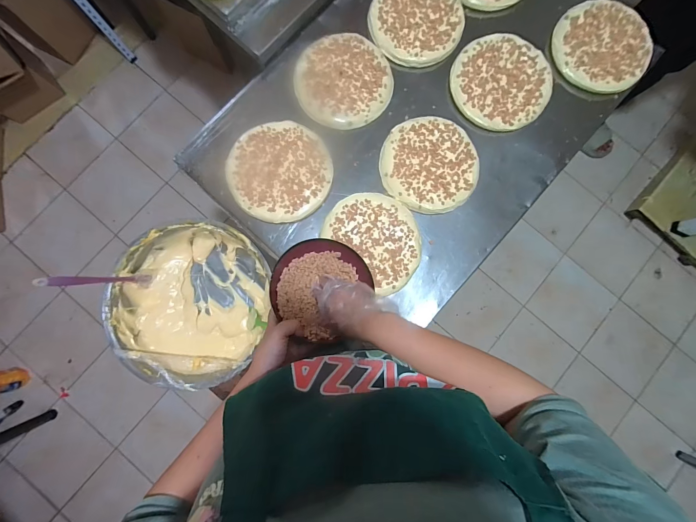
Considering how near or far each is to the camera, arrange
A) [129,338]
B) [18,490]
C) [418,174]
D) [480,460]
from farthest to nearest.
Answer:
[18,490] → [129,338] → [418,174] → [480,460]

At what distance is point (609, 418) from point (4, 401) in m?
2.39

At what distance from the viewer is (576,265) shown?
134.3cm

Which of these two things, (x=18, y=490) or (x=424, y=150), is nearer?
(x=424, y=150)

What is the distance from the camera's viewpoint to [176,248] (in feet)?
2.59

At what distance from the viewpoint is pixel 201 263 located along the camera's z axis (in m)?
0.83

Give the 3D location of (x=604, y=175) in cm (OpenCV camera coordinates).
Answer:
(112.7, -37.6, 134.1)

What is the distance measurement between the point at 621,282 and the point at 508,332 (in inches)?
22.01

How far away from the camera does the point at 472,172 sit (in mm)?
609

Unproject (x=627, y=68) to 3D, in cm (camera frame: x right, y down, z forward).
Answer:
(57.6, -39.6, 62.9)

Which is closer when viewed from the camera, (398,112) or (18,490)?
(398,112)

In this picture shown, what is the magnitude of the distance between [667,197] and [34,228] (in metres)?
2.62

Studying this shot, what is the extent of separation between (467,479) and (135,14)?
1.84 meters

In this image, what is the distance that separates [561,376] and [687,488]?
647 millimetres

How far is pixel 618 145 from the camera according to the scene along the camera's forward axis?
53.20 inches

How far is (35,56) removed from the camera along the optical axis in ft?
4.19

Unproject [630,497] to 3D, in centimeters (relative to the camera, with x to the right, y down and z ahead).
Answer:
(18.2, 15.2, 19.6)

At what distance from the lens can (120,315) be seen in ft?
2.35

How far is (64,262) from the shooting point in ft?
4.19

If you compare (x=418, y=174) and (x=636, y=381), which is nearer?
(x=418, y=174)

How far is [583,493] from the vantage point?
0.665ft

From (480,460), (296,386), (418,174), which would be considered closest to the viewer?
(480,460)

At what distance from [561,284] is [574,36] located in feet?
3.22
